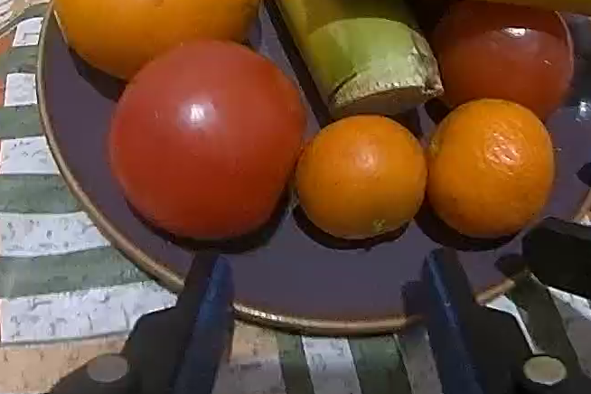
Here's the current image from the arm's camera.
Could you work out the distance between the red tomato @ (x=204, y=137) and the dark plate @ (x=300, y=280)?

about 4.6 centimeters

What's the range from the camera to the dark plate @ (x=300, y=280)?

about 13.8 centimeters

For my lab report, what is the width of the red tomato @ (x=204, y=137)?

about 4.4 centimeters

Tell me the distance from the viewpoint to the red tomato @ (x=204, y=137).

about 11.9 centimeters

